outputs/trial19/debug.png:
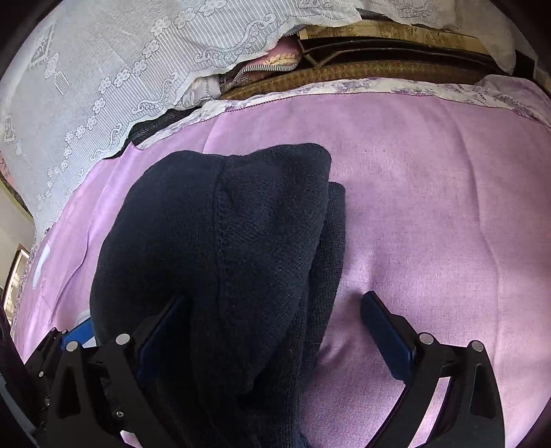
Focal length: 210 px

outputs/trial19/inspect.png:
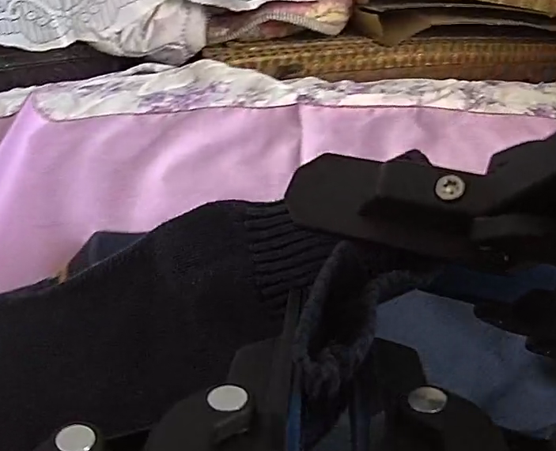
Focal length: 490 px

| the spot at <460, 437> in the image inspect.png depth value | 6.9 centimetres. |
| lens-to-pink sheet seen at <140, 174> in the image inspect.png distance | 31.9 centimetres. |
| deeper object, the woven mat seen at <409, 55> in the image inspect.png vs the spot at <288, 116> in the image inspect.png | The woven mat seen at <409, 55> in the image inspect.png. |
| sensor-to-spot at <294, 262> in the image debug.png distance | 8.9 centimetres. |
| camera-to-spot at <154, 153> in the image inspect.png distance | 33.1 centimetres. |
